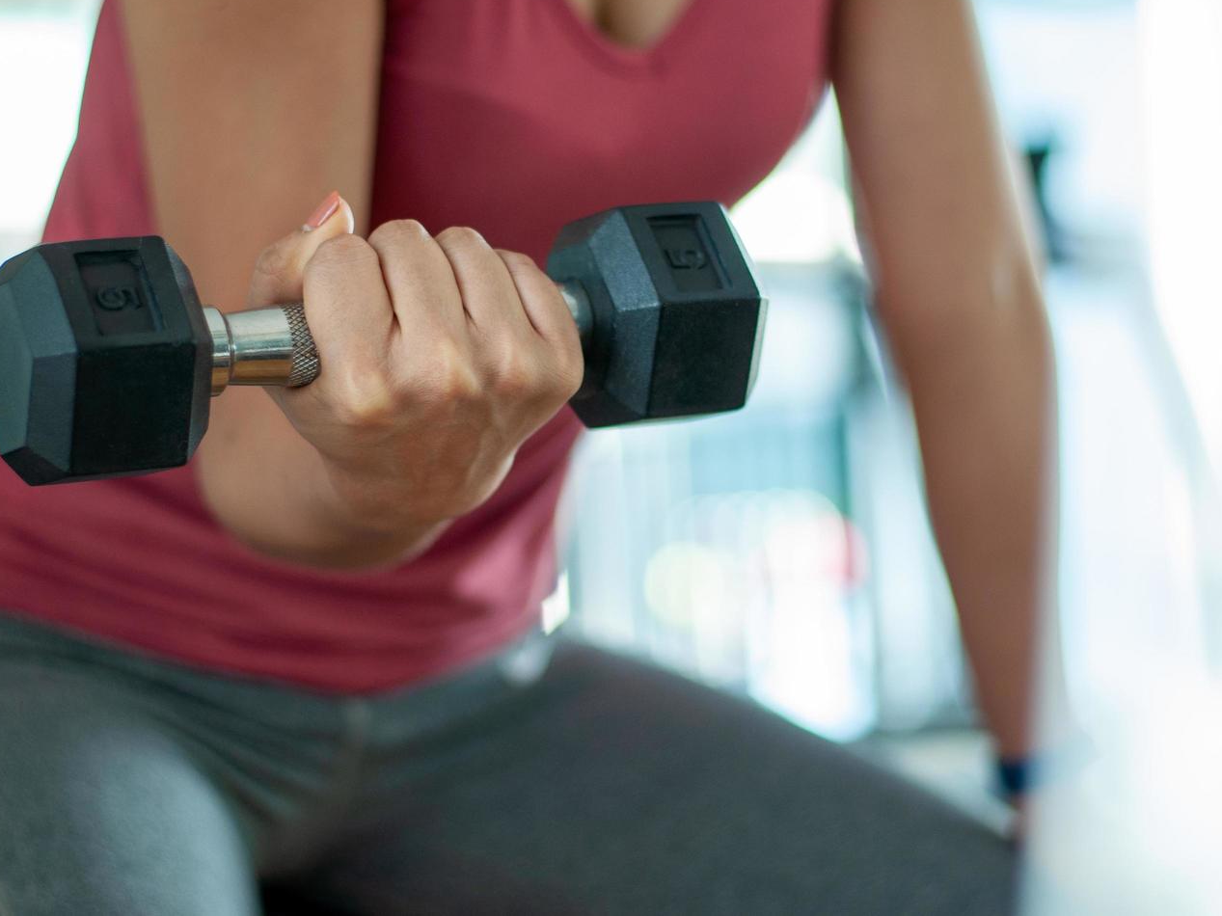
Q: Compute the depth of the chrome dumbbell handle located at (294, 344) in camera coordinates. In cm, please.
A: 58.2 centimeters
Q: please estimate depth for the dumbbell located at (172, 356)
In cm, please.
A: 55.7 centimeters
Q: Can you estimate how far the chrome dumbbell handle located at (294, 344) is from the dumbbell located at (172, 356)? In cm, please.
A: 3.8 centimeters
